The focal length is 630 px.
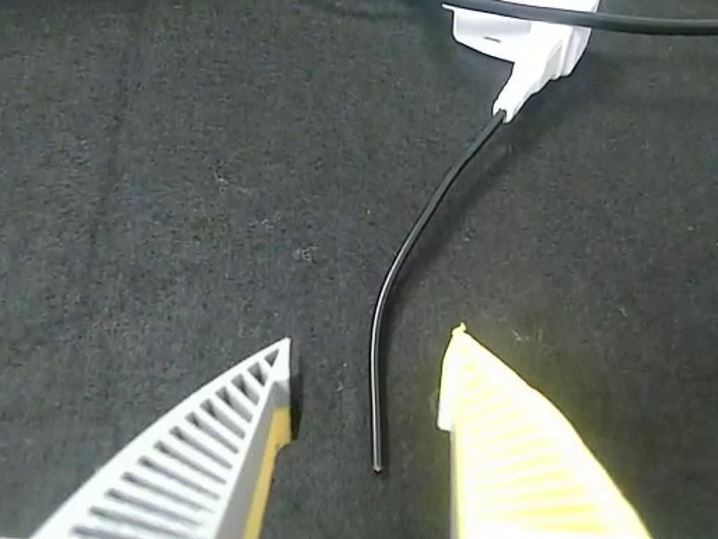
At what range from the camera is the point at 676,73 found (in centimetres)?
24.2

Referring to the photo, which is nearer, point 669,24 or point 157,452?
point 157,452

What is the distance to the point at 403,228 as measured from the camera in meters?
0.210

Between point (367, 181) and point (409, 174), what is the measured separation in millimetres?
15

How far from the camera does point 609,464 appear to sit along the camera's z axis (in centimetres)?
17.1

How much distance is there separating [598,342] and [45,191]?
7.45 inches

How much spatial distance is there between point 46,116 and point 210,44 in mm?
70

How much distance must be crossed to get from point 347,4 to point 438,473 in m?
0.191

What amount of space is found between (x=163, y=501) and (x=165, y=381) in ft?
0.337

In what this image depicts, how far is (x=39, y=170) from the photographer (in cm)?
22.6

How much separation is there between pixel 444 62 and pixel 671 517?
0.557 feet

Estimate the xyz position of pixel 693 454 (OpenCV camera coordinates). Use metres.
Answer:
(0.087, 0.048, 0.172)

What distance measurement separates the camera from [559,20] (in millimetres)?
215

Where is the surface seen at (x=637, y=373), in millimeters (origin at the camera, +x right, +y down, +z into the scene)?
(78, 29, 183)

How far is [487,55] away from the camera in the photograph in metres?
0.246

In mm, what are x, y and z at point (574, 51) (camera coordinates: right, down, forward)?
(76, -78, 229)

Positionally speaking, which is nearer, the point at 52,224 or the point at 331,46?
the point at 52,224

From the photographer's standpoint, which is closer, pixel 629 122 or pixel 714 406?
pixel 714 406

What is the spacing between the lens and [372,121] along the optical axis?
0.233 metres

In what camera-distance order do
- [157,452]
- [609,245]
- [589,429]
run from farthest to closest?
[609,245] > [589,429] > [157,452]

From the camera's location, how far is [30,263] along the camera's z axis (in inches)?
8.09

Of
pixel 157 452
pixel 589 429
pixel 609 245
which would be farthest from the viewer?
pixel 609 245

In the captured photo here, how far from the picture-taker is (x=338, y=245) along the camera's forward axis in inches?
8.13
